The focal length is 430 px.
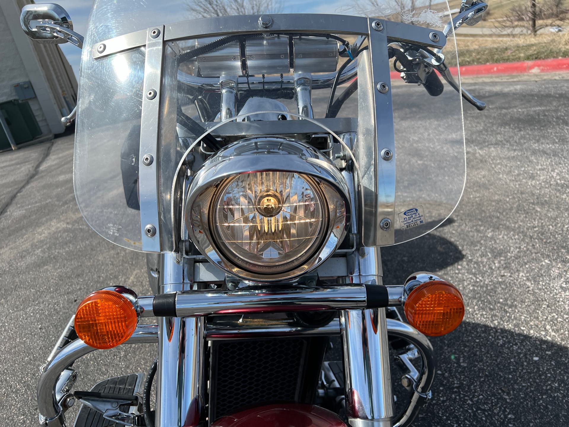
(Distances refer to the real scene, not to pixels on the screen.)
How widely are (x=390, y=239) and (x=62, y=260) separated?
3629 mm

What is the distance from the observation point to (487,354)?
243cm

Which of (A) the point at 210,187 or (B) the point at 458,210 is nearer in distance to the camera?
(A) the point at 210,187

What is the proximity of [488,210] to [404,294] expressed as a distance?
326 cm

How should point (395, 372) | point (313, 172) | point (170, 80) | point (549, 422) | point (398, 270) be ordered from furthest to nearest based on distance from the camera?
1. point (398, 270)
2. point (395, 372)
3. point (549, 422)
4. point (170, 80)
5. point (313, 172)

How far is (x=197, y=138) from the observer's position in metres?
1.27

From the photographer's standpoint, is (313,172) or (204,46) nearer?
(313,172)

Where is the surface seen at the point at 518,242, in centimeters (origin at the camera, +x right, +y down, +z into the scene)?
(185, 23, 344)

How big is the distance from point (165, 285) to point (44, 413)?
72cm

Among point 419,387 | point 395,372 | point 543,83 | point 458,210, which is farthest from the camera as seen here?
point 543,83

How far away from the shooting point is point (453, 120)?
1.48m

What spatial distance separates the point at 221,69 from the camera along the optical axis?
1.51 meters

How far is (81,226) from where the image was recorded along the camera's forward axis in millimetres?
4746

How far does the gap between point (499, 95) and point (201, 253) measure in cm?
775

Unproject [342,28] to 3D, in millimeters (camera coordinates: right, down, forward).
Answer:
(171, -543, 1275)

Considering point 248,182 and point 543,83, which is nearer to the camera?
point 248,182

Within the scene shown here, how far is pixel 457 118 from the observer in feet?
4.82

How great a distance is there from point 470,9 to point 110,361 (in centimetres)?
262

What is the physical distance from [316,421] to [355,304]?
315mm

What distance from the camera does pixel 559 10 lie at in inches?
486

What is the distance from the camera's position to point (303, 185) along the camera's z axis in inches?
40.6

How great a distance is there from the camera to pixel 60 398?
1.52 metres

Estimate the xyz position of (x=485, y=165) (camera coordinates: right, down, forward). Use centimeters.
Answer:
(230, -55, 497)
